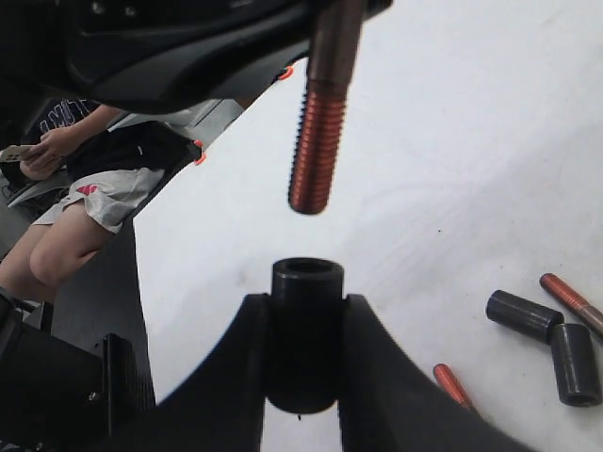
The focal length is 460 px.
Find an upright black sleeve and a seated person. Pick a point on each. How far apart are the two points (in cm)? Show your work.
Upright black sleeve: at (307, 325), depth ≈ 10.7 cm
Seated person: at (85, 179), depth ≈ 142.7 cm
Offset across the image ≈ 68.8 cm
Depth offset = 142.7 - 10.7 = 132.0 cm
Straight-line distance = sqrt(offset across the image^2 + depth offset^2) = sqrt(68.8^2 + 132.0^2) = 148.9 cm
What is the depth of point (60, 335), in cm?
58.9
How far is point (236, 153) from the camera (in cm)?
59.0
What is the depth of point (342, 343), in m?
0.11
